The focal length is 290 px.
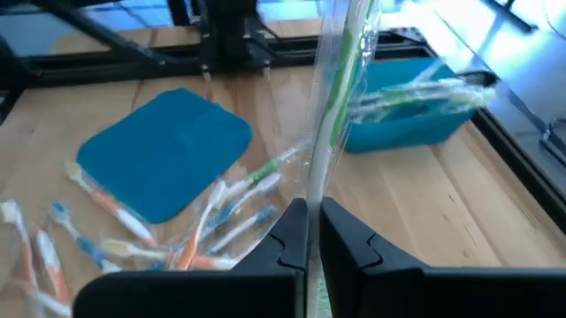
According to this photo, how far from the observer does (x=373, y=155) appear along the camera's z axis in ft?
1.34

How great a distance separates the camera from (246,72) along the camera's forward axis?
52.4 cm

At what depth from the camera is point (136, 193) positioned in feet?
1.18

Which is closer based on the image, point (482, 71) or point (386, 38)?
point (482, 71)

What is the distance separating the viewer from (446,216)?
0.35 metres

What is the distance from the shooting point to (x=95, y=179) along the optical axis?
1.210 feet

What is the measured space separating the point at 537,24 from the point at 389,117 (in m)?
2.98

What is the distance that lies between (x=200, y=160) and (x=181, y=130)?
0.07 meters

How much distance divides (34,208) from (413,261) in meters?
0.44

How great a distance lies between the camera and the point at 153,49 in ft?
1.77

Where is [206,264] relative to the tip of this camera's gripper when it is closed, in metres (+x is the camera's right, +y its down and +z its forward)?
(-0.094, 0.089, 0.180)

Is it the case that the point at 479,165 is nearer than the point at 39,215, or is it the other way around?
the point at 39,215

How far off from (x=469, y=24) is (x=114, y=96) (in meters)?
2.87

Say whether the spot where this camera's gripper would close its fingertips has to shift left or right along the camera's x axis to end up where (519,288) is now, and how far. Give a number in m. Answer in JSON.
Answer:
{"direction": "right", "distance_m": 0.018}

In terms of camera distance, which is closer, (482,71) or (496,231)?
(496,231)

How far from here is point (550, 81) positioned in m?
1.93

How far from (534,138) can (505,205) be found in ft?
5.45

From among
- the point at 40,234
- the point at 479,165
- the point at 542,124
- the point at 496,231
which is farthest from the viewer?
the point at 542,124

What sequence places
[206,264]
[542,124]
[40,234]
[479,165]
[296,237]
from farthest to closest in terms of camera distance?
[542,124], [479,165], [40,234], [206,264], [296,237]

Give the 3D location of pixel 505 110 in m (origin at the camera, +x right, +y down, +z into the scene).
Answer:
(1.328, -0.294, 1.743)

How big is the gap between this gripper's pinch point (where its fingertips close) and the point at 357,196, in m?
0.27

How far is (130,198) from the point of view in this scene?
1.159 feet

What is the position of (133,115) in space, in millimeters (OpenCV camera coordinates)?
(-243, -68, 446)

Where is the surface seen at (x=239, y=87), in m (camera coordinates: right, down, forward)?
(-0.086, -0.125, 0.497)

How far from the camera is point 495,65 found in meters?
2.05

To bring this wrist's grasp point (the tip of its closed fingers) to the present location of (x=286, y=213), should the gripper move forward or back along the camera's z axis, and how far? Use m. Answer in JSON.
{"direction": "back", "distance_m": 0.020}

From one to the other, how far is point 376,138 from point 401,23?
1.230ft
